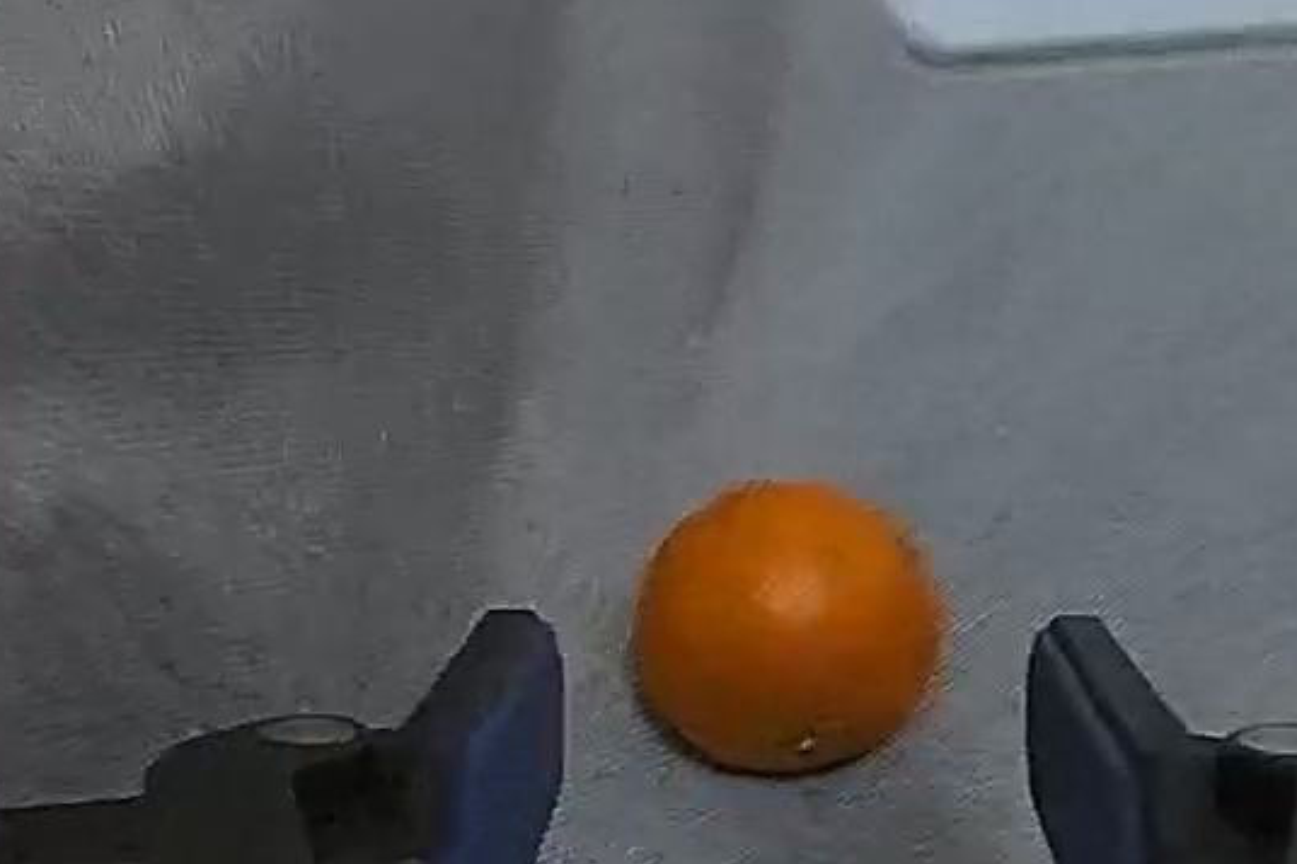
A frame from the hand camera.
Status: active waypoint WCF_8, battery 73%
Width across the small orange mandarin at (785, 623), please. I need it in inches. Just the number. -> 1.6
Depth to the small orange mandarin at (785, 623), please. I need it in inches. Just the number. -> 8.5
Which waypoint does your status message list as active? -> WCF_8
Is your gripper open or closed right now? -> It's open
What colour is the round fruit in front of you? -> Bright orange
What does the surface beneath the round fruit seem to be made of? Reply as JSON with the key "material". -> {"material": "fabric"}
